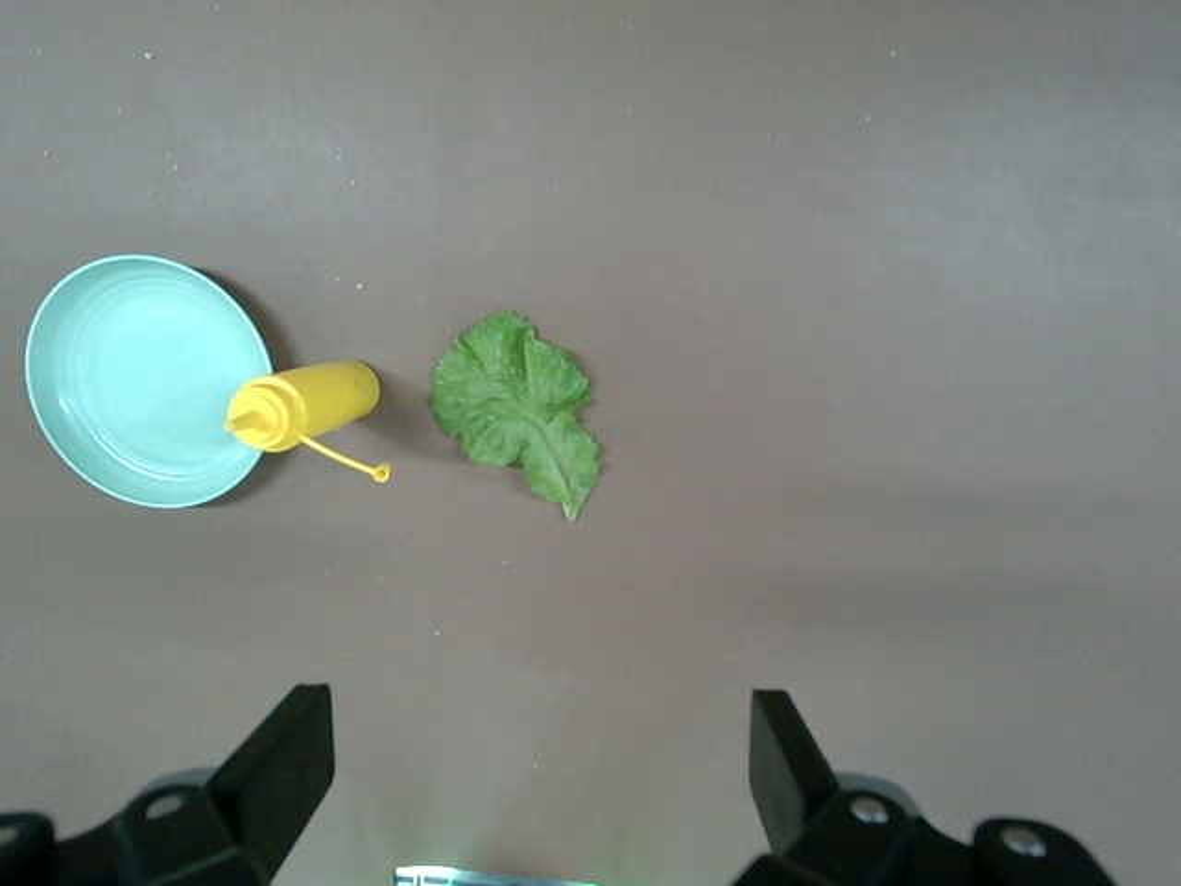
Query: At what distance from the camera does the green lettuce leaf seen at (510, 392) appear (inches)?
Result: ~21.8 in
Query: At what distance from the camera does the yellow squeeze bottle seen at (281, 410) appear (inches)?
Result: ~16.8 in
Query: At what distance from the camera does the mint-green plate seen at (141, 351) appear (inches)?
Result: ~22.4 in
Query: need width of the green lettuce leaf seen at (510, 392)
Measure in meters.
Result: ~0.104 m
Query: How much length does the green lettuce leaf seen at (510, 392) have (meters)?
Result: ~0.149 m
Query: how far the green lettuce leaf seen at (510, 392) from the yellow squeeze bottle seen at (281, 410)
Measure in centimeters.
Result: ~17.9 cm
